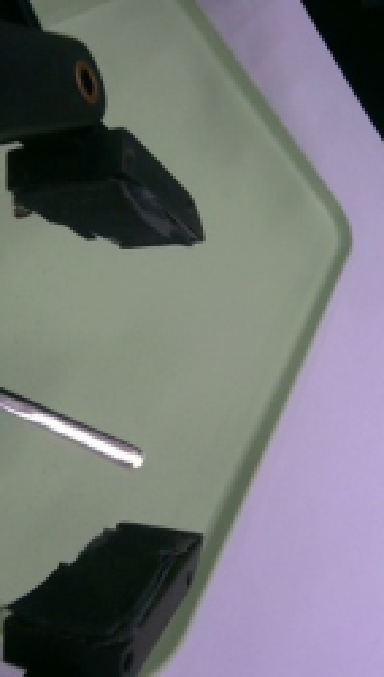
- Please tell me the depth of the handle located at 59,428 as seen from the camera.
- Approximately 18.4 cm.
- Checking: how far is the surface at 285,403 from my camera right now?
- I'd say 26.0 cm.
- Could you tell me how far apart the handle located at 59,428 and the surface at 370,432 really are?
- approx 26.1 cm
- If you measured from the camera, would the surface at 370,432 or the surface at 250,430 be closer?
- Pretty sure it's the surface at 250,430.
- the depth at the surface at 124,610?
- It's 7.1 cm away.
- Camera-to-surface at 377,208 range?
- It's roughly 43.1 cm from the lens.
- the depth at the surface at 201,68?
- I'd estimate 30.7 cm.
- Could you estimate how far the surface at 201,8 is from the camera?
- It's about 30.8 cm away.
